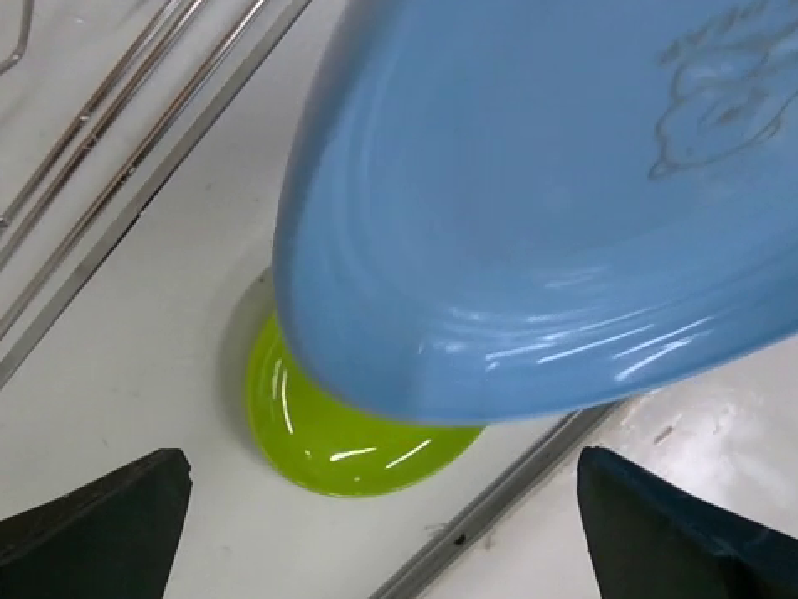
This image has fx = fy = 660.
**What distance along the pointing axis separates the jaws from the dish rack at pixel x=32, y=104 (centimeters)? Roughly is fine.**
15 cm

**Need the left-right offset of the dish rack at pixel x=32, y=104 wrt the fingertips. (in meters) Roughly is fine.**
left: 0.13 m

